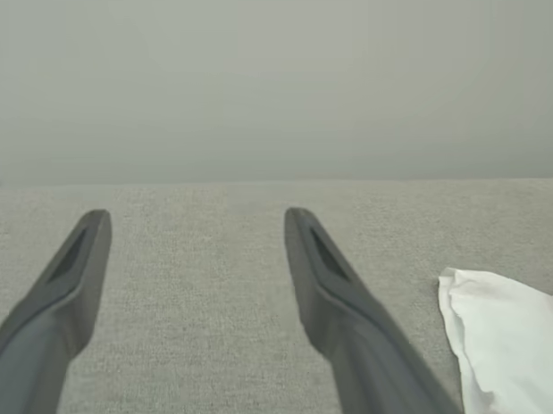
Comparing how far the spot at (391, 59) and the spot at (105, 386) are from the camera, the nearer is the spot at (105, 386).
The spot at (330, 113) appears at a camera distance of 696 mm.
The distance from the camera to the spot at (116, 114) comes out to 634 mm.
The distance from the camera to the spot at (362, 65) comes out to 664 mm.
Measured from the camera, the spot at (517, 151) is 791 mm away.
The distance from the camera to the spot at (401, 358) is 73 mm.
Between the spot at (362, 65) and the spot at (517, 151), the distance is 312 mm.
